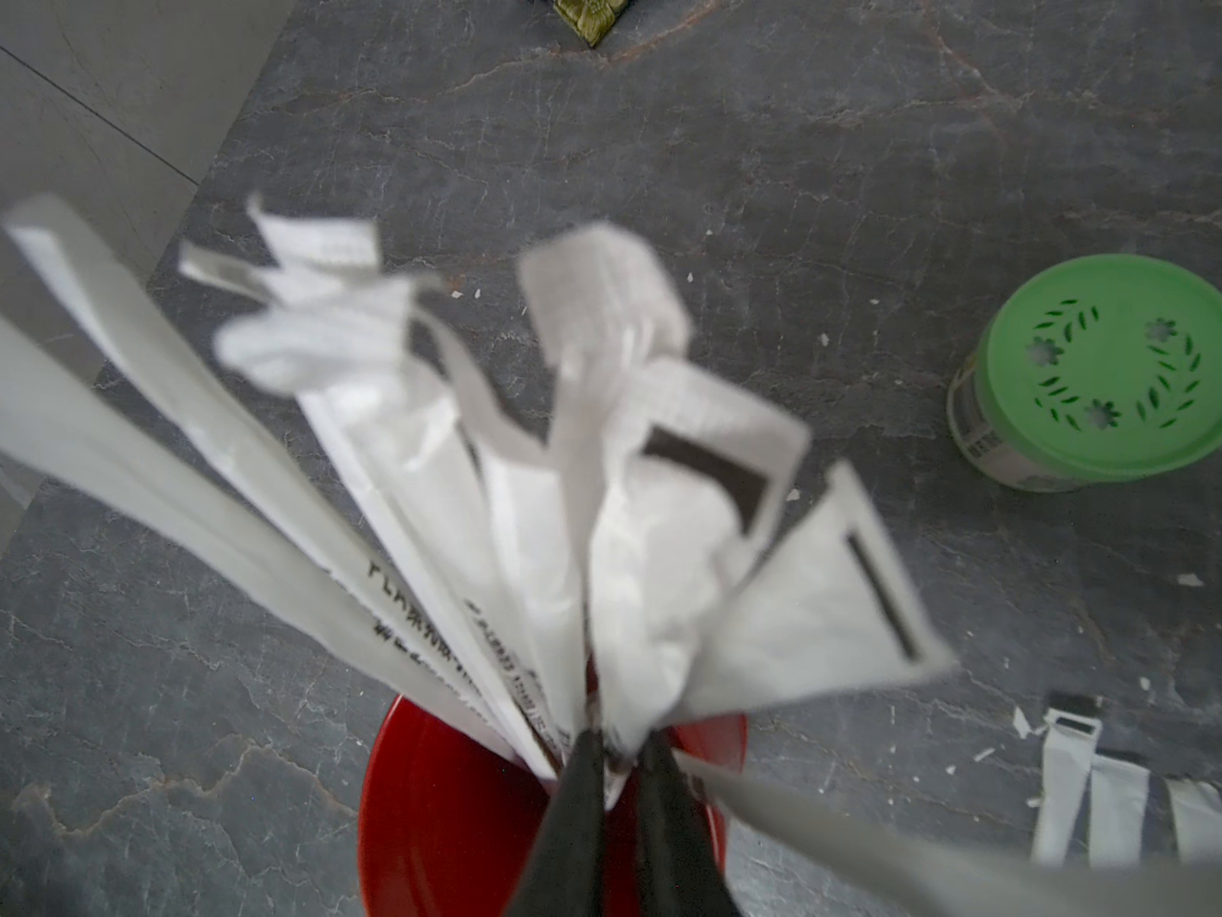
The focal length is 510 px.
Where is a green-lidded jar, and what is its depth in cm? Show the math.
Pixel: (1104, 387)
Edge pixels: (1082, 258), (1117, 481)
Span in the image = √((1117 − 1082)² + (481 − 258)²) = 226 px
Actual span ≈ 6.9 cm
Distance = focal length × actual span ÷ span in the image = 510 × 6.9 ÷ 226 = 15.6 cm
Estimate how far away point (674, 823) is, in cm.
6.9
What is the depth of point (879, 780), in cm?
19.8
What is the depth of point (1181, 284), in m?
0.159
